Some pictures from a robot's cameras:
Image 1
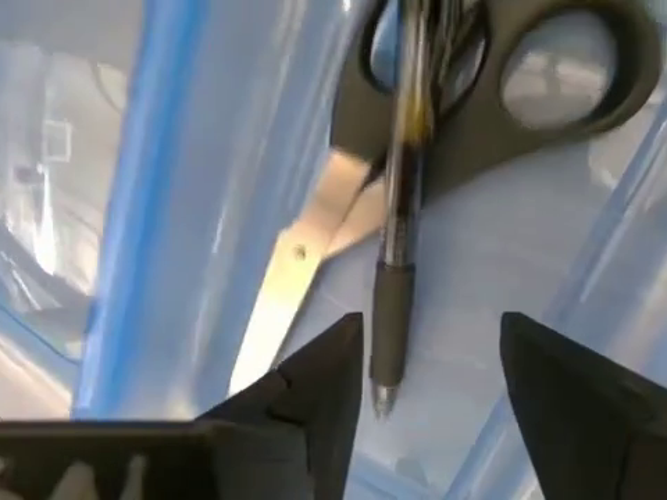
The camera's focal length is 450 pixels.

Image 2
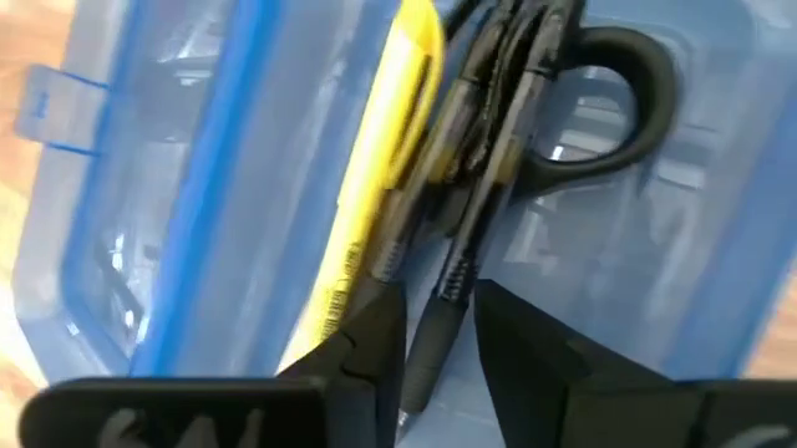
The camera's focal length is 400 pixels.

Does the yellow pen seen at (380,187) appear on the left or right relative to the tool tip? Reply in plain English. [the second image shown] With the gripper as reference, the yellow pen seen at (380,187) sits to the left.
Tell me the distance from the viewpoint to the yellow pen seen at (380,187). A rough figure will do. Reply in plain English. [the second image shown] The depth of the yellow pen seen at (380,187) is 113 mm.
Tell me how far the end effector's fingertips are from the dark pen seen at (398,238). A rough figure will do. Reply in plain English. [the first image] The gap between the jaw tips and the dark pen seen at (398,238) is about 27 mm.
